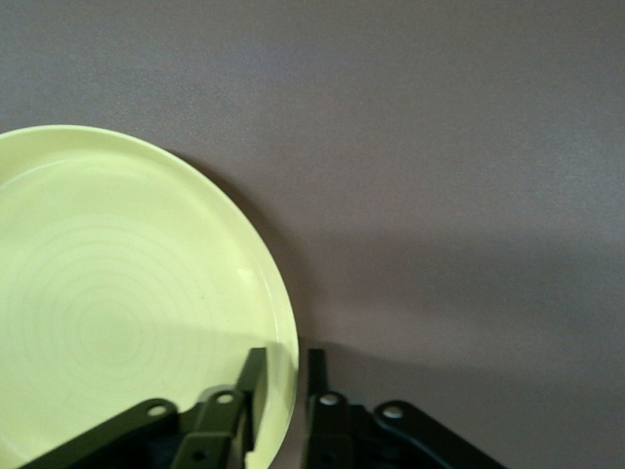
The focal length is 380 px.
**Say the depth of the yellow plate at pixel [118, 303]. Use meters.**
0.167 m.

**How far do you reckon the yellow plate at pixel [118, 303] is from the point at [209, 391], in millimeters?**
56 mm.

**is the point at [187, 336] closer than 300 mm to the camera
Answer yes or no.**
Yes.

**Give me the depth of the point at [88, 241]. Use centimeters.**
16.4 cm.

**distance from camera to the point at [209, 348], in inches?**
6.5 in.

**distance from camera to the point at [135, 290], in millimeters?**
165 mm.

